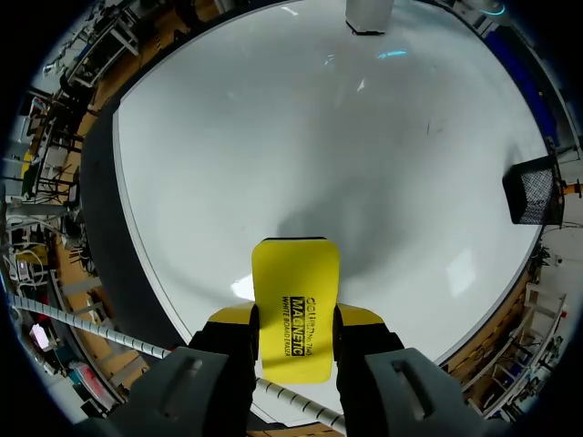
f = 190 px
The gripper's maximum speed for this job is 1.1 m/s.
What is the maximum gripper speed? The maximum gripper speed is 1.1 m/s.
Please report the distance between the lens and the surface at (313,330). 95 millimeters
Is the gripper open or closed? Closed on an object
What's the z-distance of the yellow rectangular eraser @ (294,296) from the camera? 96 millimeters
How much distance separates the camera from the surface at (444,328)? 146 millimeters
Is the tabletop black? No, it's white
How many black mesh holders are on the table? There is one black mesh holder.
